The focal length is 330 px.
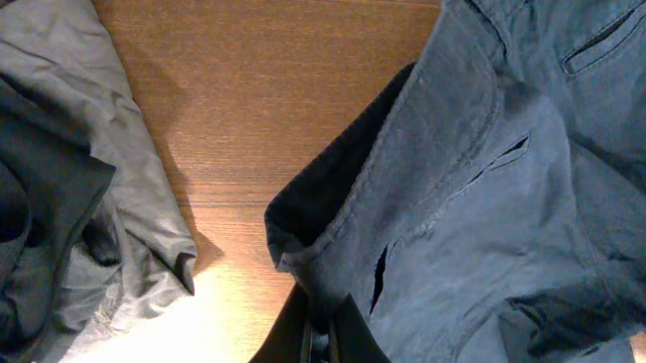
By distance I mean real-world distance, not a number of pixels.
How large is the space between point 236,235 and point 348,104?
0.147 meters

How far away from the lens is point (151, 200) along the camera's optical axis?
10.28 inches

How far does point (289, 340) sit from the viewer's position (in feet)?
0.204

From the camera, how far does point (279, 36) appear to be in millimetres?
251

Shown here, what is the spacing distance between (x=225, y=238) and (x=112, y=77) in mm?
153

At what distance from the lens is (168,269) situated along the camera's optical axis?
263 mm

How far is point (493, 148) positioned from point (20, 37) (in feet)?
1.121

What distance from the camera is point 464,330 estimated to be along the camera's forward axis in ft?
0.986

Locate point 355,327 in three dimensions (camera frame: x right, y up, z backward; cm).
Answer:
(0.6, -2.9, -6.6)

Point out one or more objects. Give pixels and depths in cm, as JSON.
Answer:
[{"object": "blue fabric", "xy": [474, 192], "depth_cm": 25.6}]

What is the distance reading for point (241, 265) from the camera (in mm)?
292

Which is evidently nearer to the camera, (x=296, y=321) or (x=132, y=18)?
(x=296, y=321)

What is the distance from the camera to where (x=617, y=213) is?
0.873 ft

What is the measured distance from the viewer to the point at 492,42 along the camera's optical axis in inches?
9.56

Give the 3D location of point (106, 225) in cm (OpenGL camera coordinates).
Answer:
(-16.4, -3.3, -24.5)

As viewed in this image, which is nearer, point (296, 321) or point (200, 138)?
point (296, 321)

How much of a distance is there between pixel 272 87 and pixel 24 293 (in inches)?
8.72

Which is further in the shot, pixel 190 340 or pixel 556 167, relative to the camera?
pixel 190 340
